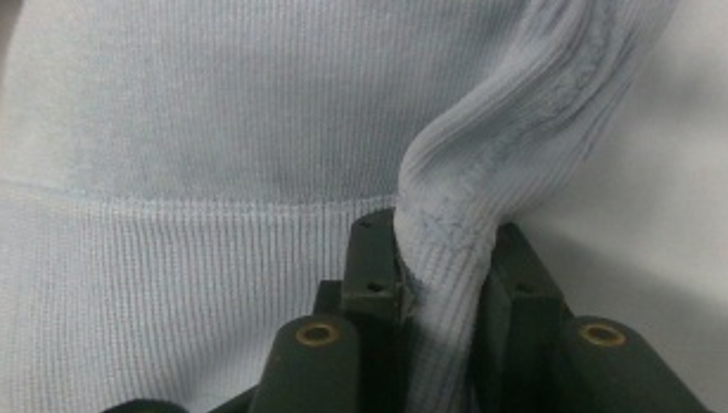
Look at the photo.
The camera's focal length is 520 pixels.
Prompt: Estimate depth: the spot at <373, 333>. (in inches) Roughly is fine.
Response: about 3 inches

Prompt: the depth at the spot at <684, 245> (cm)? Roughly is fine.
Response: about 11 centimetres

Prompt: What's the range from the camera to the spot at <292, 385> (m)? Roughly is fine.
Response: about 0.06 metres

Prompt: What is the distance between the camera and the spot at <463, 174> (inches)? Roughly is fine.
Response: about 3 inches

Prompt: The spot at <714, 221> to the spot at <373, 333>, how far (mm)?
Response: about 80 millimetres

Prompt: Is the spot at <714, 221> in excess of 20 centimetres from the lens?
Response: no

